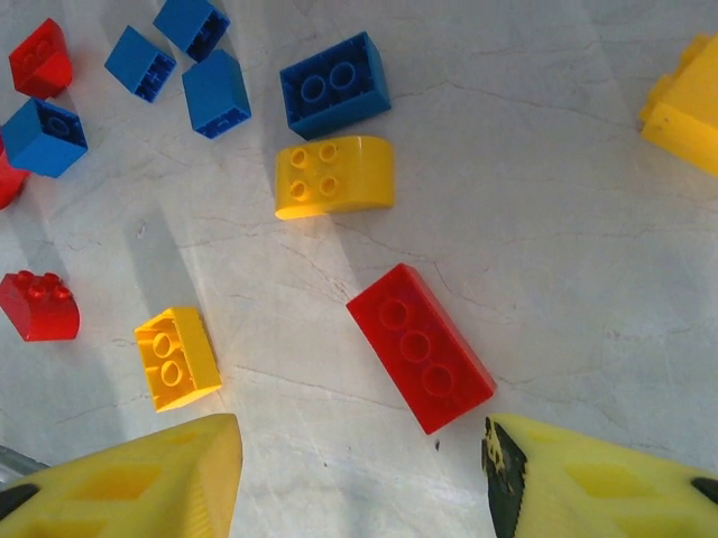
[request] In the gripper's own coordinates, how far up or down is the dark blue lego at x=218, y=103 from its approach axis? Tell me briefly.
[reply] Move the gripper 4.8 cm up.
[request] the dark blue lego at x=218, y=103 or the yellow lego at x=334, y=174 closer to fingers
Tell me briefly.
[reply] It's the yellow lego.
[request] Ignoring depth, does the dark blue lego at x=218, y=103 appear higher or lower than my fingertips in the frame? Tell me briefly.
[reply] The dark blue lego at x=218, y=103 is higher in the frame.
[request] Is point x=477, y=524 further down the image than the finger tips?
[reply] Yes.
